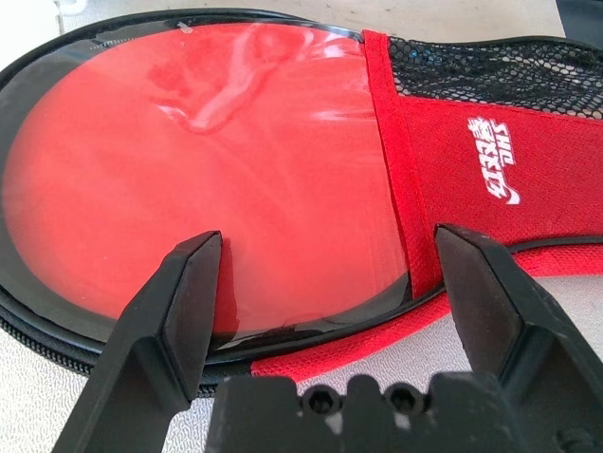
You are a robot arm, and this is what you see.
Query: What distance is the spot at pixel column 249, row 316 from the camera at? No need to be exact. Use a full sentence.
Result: Seen from the camera, the spot at pixel column 249, row 316 lies at a depth of 12 centimeters.
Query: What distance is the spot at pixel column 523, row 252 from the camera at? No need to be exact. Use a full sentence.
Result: Seen from the camera, the spot at pixel column 523, row 252 lies at a depth of 14 centimeters.
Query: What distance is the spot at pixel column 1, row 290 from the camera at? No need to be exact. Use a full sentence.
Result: Seen from the camera, the spot at pixel column 1, row 290 lies at a depth of 11 centimeters.
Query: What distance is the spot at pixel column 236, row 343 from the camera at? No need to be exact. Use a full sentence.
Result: Seen from the camera, the spot at pixel column 236, row 343 lies at a depth of 12 centimeters.
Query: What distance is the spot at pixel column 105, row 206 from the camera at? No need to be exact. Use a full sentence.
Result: Seen from the camera, the spot at pixel column 105, row 206 lies at a depth of 13 centimeters.
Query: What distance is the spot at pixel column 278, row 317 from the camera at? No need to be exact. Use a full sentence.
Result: Seen from the camera, the spot at pixel column 278, row 317 lies at a depth of 12 centimeters.
